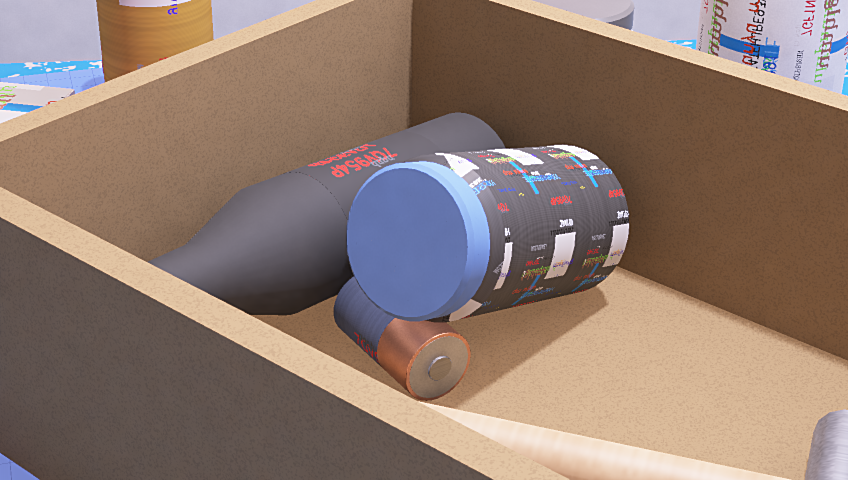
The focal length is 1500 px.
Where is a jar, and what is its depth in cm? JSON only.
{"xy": [485, 231], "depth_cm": 60.0}
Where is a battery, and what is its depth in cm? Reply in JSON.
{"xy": [404, 345], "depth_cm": 63.1}
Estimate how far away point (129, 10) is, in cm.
77.0
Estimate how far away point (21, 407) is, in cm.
58.6
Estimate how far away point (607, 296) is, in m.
0.718
